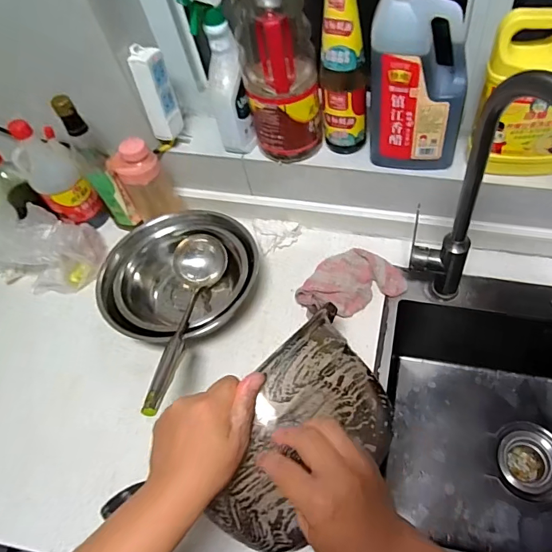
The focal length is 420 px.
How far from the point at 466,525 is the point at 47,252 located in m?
0.827

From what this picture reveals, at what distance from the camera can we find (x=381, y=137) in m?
0.636

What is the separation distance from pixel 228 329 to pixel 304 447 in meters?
0.401

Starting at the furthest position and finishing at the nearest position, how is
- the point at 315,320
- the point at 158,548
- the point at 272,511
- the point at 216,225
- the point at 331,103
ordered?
the point at 216,225 → the point at 331,103 → the point at 315,320 → the point at 272,511 → the point at 158,548

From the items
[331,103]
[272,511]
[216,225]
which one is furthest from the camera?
[216,225]

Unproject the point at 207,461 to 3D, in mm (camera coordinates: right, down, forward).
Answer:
(-49, 144, 333)

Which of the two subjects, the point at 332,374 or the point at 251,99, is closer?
the point at 332,374

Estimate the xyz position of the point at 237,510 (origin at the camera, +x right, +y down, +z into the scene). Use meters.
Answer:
(-0.030, 0.211, 0.381)

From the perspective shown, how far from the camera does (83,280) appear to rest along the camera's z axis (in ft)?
2.610

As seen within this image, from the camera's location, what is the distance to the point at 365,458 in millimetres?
312

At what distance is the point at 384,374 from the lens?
62.5 cm

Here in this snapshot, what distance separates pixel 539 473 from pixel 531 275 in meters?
0.367

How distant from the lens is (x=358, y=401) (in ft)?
1.323

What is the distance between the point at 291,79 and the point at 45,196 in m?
0.465

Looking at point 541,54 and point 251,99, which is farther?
point 251,99

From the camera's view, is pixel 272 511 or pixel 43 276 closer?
pixel 272 511

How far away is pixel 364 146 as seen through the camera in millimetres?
725

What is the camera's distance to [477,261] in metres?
0.723

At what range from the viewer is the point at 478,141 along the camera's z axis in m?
0.451

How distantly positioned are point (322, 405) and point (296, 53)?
481 mm

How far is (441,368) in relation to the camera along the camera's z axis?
0.799m

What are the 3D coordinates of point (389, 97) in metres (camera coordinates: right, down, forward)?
(0.162, -0.247, 0.581)

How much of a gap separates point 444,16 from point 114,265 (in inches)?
23.60
